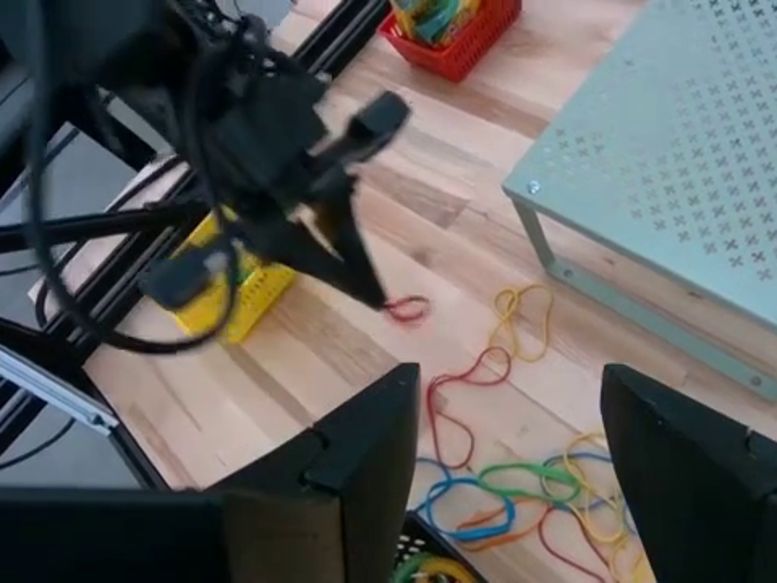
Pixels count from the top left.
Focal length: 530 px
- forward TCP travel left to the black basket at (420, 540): 197 mm
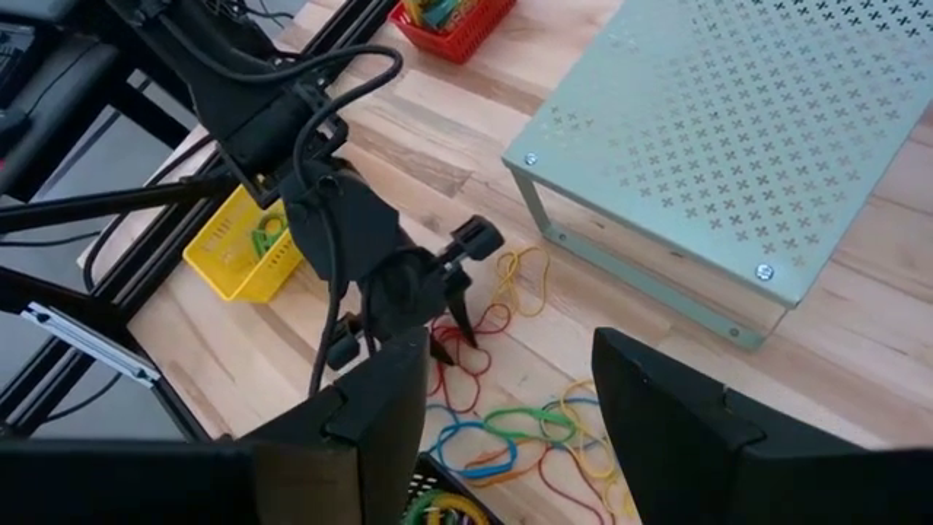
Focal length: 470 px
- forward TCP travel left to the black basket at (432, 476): 202 mm
